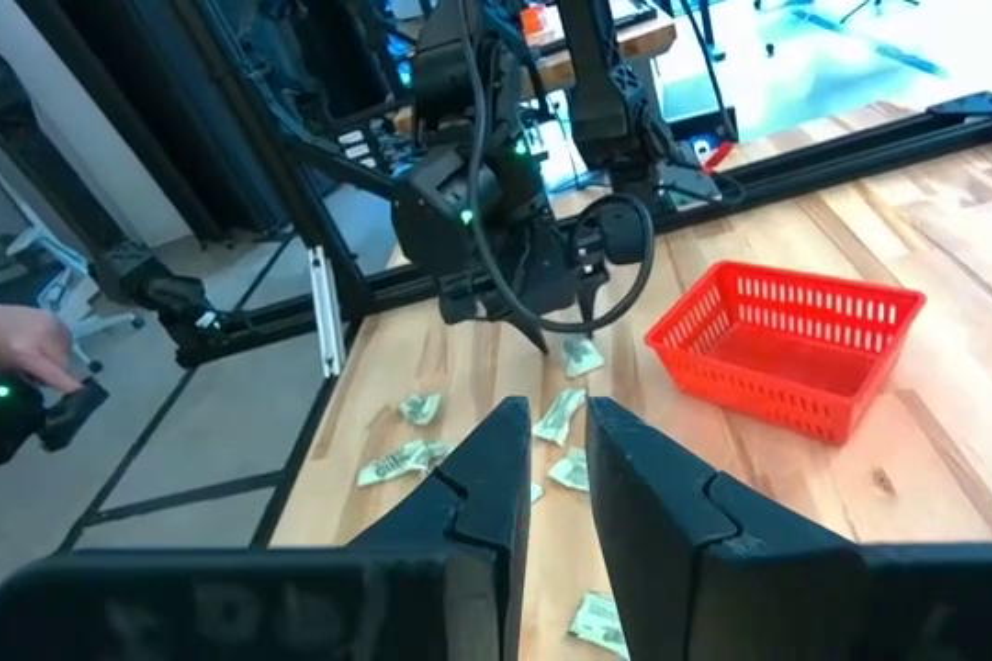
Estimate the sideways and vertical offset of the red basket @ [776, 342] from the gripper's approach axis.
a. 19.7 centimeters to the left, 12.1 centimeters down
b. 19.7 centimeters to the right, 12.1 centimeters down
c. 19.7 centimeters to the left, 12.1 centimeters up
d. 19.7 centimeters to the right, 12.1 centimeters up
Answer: b.
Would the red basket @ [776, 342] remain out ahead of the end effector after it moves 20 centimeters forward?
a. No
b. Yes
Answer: b.
